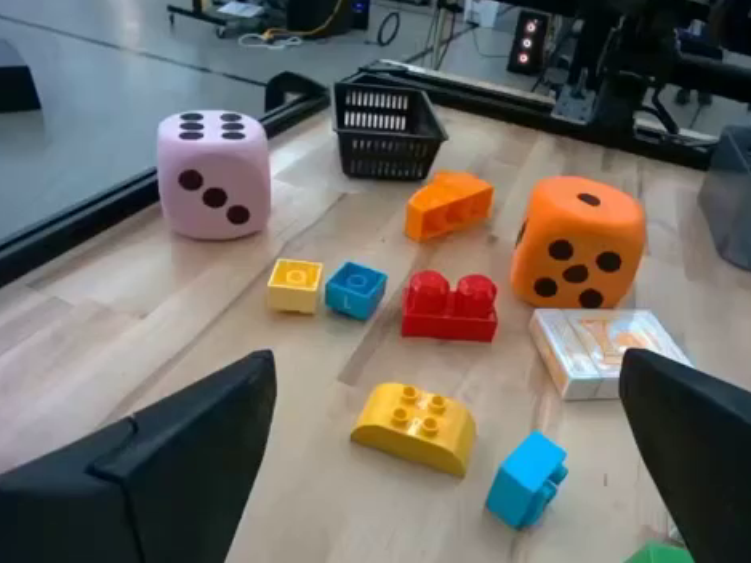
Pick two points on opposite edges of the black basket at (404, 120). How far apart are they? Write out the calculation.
Real span ≈ 11.1 cm
Opposite edges: (335, 130), (446, 134)
Span in the image = √((446 - 335)² + (134 - 130)²) = 111 px
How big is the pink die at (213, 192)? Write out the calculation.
Real span ≈ 10.1 cm
Opposite edges: (213, 111), (213, 239)
Span in the image = 239 - 111 = 128 px
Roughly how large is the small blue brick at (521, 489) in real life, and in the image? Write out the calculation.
Real span ≈ 4.3 cm
Opposite edges: (502, 517), (553, 444)
Span in the image = √((553 - 502)² + (517 - 444)²) = 89 px
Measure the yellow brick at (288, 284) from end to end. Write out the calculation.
Real span ≈ 3.2 cm
Opposite edges: (268, 282), (317, 288)
Span in the image = √((317 - 268)² + (288 - 282)²) = 49 px
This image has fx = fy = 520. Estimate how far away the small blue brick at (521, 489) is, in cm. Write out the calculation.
Distance from the camera = focal length · real span / span in the image = 520 · 4.3 / 89 = 25.1 cm
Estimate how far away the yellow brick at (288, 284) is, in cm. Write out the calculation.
Distance from the camera = focal length · real span / span in the image = 520 · 3.2 / 49 = 34.0 cm
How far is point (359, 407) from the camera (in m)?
0.297
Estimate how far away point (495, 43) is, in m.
4.840
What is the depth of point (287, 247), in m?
0.416
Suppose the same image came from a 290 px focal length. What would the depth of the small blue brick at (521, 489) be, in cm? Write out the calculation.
Distance from the camera = focal length · real span / span in the image = 290 · 4.3 / 89 = 14.0 cm
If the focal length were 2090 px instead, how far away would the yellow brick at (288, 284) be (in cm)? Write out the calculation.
Distance from the camera = focal length · real span / span in the image = 2090 · 3.2 / 49 = 136.5 cm
